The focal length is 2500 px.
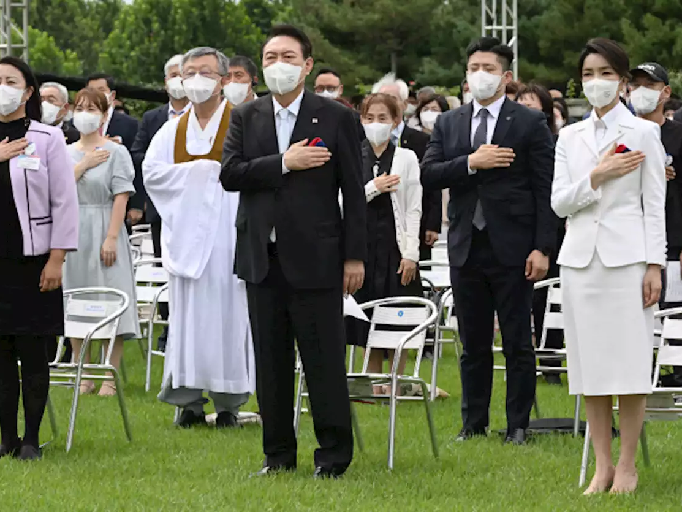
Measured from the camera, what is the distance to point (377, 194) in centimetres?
1771

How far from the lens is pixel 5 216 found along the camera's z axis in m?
13.7

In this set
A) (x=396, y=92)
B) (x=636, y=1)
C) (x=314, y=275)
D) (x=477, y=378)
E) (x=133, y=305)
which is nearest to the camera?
(x=314, y=275)

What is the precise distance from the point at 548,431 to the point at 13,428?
3.33 metres

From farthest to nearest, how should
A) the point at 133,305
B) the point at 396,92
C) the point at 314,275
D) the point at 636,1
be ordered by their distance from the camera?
the point at 636,1, the point at 396,92, the point at 133,305, the point at 314,275

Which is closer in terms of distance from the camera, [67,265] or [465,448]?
[465,448]

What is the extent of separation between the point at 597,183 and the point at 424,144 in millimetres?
8443

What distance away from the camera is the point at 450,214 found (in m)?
15.1

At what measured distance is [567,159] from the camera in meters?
12.3

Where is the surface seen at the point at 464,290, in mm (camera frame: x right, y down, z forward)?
(737, 204, 14895)

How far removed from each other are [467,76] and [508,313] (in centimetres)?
149

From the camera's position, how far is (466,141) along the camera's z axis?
15.0 meters

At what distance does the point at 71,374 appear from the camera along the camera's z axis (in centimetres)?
1474

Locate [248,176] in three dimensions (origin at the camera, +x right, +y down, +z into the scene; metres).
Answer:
(-0.47, -0.40, 12.60)

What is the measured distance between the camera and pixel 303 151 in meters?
12.4

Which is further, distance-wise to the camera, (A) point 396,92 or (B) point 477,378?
(A) point 396,92

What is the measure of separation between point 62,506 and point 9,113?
324cm

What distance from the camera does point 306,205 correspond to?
12603 millimetres

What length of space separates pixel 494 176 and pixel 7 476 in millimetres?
3569

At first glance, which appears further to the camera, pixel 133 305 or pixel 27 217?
pixel 133 305

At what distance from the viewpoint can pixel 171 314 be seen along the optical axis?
1639 cm

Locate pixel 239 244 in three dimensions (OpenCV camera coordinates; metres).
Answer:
(-0.52, -0.06, 12.93)

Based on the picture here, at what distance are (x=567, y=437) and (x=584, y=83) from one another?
3432 millimetres
